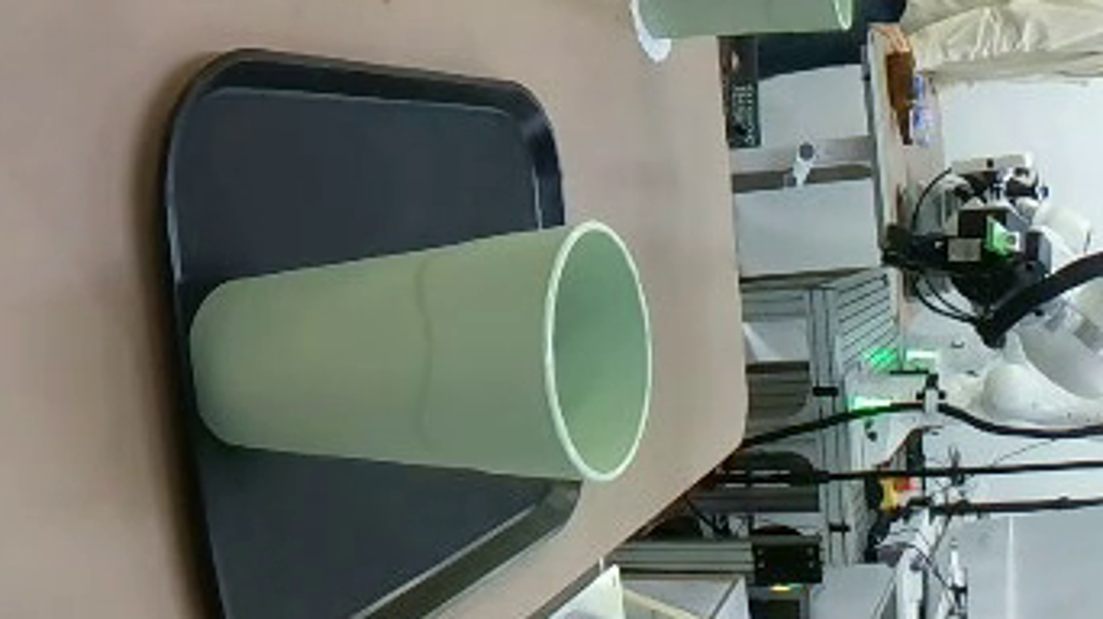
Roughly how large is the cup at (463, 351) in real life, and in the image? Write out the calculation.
Actual size ≈ 17.0 cm
Endpoints: (191, 351), (649, 351)
Size in pixels = 649 - 191 = 458 px
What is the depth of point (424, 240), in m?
0.600
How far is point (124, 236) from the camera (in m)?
0.383
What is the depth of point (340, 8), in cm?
53.4
